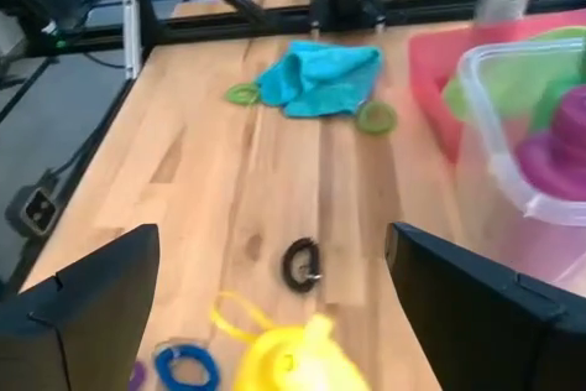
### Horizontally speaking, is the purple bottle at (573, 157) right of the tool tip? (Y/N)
Y

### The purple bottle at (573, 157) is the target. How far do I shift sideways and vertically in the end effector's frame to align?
Right by 19.2 centimeters, then down by 2.3 centimeters.

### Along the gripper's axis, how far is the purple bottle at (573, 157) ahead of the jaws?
Approx. 13.5 centimeters.

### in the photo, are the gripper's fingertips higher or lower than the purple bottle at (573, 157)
Lower.

